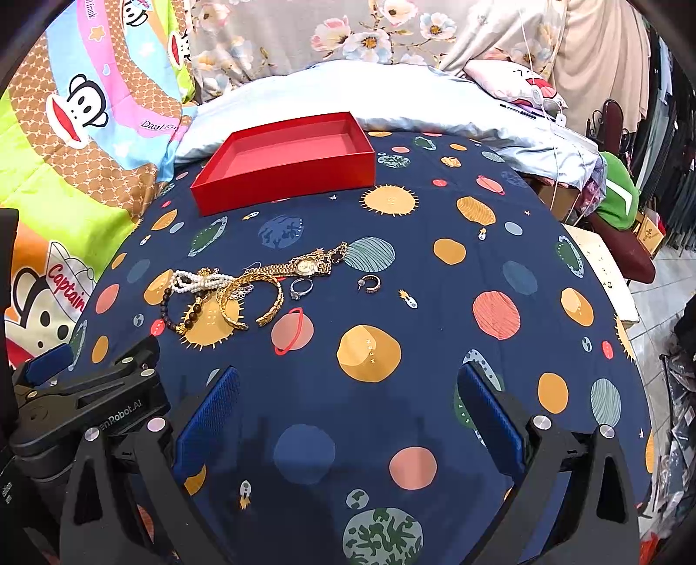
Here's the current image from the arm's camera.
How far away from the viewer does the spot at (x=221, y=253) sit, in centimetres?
approx. 27.3 centimetres
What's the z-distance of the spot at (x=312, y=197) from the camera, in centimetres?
approx. 32.4 centimetres
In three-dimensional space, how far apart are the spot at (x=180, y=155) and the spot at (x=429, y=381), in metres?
approx. 0.618 metres
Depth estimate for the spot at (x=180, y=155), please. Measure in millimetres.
approx. 447 millimetres
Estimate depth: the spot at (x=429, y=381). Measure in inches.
approx. 7.0 inches
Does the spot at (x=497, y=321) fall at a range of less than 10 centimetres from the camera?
no
